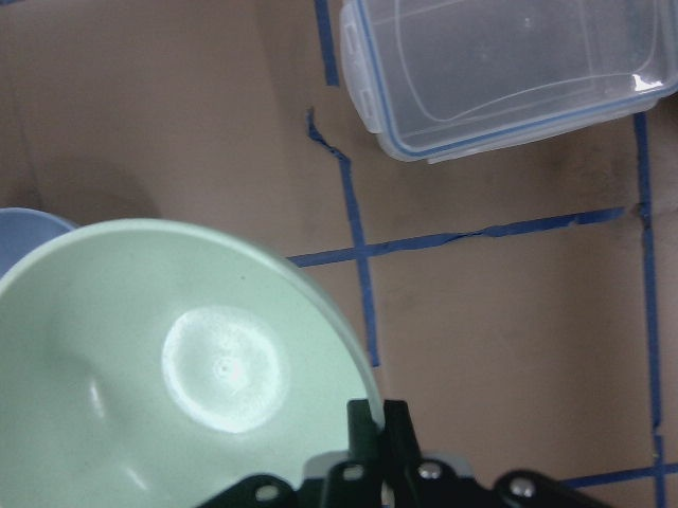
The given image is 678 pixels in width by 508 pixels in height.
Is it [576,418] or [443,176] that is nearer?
[443,176]

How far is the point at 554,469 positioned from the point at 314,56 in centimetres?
41.3

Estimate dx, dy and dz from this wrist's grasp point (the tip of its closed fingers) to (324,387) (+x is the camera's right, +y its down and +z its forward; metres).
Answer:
(-0.019, -0.009, 0.022)

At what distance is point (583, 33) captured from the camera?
0.372 m

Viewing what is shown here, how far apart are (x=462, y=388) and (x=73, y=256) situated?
348mm

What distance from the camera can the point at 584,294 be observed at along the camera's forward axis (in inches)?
16.28

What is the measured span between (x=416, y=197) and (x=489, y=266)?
85mm

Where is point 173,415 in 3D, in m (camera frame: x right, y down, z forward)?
(-0.072, 0.069, 0.203)

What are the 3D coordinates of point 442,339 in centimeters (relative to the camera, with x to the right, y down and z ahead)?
(8.3, 7.6, 42.0)

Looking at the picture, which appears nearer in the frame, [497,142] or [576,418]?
[497,142]

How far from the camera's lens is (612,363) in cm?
42.3

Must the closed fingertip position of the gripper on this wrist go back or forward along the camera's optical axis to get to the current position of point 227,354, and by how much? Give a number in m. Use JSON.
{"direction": "forward", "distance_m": 0.039}

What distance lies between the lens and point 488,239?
40.6 cm

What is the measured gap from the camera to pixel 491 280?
41.1 cm

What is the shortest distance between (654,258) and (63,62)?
19.92 inches

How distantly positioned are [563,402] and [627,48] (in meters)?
0.292

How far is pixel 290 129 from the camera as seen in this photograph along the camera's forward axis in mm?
392

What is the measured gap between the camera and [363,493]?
105 millimetres

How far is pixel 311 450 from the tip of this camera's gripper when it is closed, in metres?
0.042

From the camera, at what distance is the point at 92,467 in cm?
18.8

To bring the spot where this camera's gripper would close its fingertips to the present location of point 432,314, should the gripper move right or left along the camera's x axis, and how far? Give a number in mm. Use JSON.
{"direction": "right", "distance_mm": 63}

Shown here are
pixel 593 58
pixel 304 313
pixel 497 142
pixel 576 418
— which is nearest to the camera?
pixel 304 313

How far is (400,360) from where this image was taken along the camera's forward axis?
1.387 feet

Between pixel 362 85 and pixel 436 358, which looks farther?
pixel 436 358

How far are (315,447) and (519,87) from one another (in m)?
0.317

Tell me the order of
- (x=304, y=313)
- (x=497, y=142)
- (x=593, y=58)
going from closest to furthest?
1. (x=304, y=313)
2. (x=497, y=142)
3. (x=593, y=58)

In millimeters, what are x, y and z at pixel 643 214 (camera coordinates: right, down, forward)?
(245, -30, 401)
